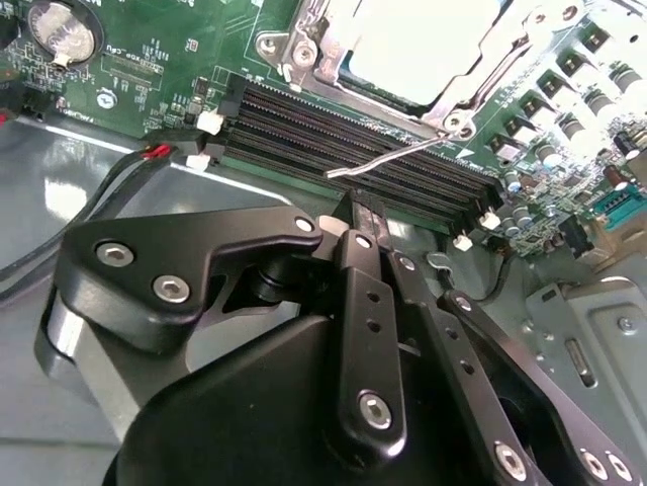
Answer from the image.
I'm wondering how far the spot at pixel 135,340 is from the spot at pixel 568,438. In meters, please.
0.087

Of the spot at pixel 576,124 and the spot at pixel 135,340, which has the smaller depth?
spot at pixel 135,340

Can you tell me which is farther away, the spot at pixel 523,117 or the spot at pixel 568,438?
spot at pixel 523,117

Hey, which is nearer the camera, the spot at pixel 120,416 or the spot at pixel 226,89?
spot at pixel 120,416

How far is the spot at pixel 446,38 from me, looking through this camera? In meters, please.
0.138

